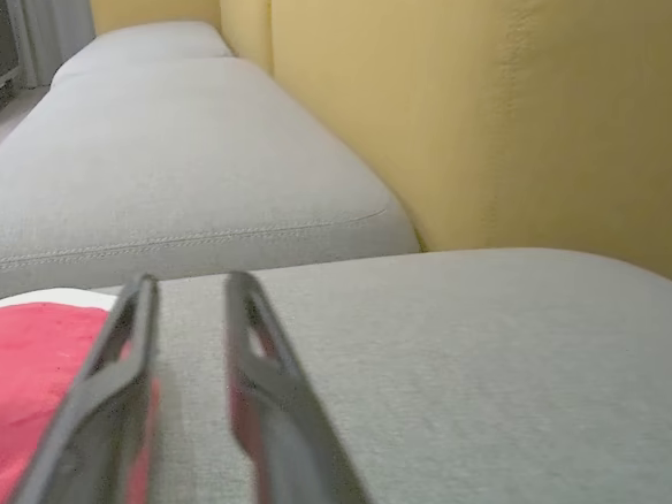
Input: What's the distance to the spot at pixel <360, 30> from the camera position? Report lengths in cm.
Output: approximately 80.1 cm
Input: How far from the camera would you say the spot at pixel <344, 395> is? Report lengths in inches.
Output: approximately 11.4 in
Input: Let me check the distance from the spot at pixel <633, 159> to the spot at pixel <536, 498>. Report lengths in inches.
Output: approximately 16.0 in
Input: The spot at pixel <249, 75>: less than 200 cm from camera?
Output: yes
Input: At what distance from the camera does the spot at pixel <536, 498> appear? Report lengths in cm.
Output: approximately 24.8 cm
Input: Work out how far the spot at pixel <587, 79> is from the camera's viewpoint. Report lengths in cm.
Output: approximately 52.8 cm
